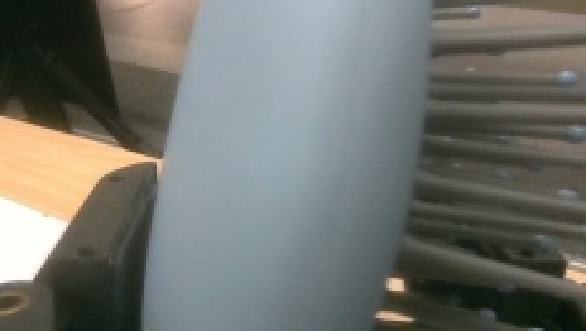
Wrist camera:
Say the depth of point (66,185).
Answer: Roughly 39.3cm
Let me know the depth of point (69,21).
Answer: Roughly 128.8cm
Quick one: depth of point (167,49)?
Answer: Roughly 197.1cm
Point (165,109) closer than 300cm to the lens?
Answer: Yes
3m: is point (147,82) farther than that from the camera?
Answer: No
